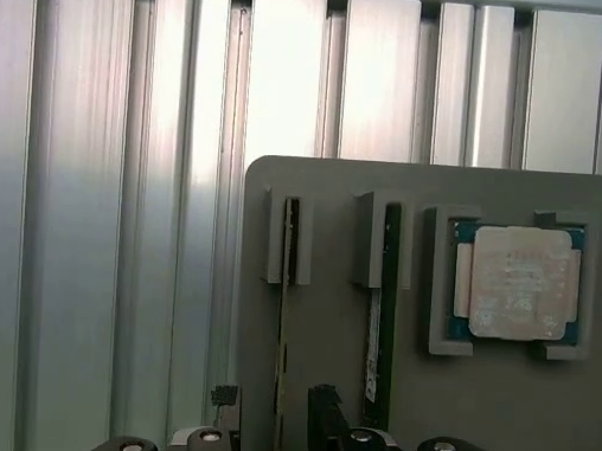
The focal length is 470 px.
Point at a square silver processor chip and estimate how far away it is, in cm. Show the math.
Location: (524, 274)
Edges: (520, 339), (527, 227)
Span in the image = sqrt((527 - 520)^2 + (339 - 227)^2) = 112 px
Actual span ≈ 4.3 cm
Distance = focal length * actual span / span in the image = 470 * 4.3 / 112 = 18.0 cm
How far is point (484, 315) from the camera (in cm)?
17.7
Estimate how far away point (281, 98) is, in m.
0.193
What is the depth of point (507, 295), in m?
0.177
